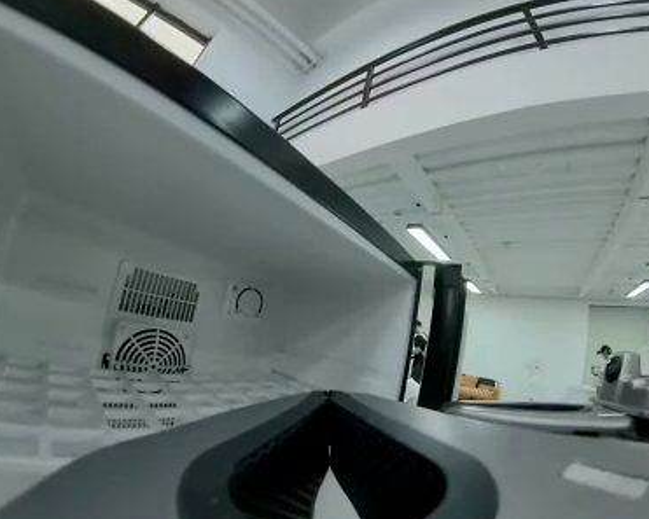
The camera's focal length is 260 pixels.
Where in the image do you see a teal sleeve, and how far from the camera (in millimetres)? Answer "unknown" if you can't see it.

unknown

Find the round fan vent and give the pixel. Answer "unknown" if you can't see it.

column 151, row 352

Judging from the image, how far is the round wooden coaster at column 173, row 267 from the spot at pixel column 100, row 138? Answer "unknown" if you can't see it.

unknown

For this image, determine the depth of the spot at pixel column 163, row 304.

263 millimeters

